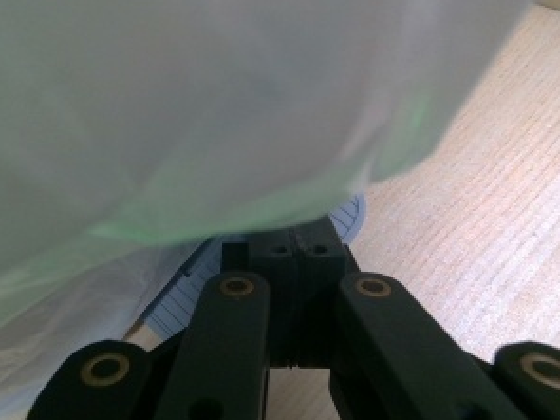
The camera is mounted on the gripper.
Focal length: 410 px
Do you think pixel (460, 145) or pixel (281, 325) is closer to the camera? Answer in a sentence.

Weighing pixel (460, 145) against pixel (281, 325) for camera distance, the nearer is pixel (281, 325).

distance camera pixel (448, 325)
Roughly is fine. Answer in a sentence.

The estimated depth of pixel (448, 325) from the camera is 11 centimeters.

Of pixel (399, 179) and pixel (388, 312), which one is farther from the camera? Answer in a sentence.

Measured from the camera, the farther of pixel (388, 312) and pixel (399, 179) is pixel (399, 179).

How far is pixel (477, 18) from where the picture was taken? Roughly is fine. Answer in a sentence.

The depth of pixel (477, 18) is 14 centimeters.

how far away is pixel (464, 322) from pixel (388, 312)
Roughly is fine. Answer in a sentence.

In the real scene, pixel (388, 312) and pixel (464, 322) are separated by 6 centimeters, point to point.

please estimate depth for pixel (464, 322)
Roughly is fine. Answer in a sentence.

The range from the camera to pixel (464, 322) is 11 centimeters.

